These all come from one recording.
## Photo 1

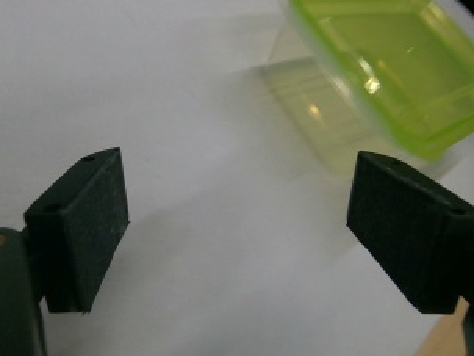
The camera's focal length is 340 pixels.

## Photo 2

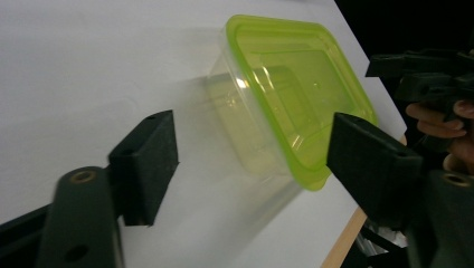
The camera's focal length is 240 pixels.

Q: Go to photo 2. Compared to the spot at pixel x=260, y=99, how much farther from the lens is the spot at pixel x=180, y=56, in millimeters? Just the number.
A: 43
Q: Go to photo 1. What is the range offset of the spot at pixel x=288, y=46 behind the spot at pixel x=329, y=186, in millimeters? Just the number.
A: 52
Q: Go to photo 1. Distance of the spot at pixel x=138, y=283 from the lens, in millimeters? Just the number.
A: 116
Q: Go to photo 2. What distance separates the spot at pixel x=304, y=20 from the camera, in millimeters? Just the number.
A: 346
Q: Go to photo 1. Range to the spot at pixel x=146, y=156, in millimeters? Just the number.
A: 143
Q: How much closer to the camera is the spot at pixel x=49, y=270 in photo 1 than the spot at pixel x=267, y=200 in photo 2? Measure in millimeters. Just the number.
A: 105
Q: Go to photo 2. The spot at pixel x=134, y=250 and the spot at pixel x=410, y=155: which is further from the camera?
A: spot at pixel x=134, y=250
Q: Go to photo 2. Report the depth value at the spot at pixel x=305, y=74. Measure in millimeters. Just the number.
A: 183
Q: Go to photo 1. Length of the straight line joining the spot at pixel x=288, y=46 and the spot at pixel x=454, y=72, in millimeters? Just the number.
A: 103
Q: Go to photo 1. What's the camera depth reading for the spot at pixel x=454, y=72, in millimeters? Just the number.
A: 216
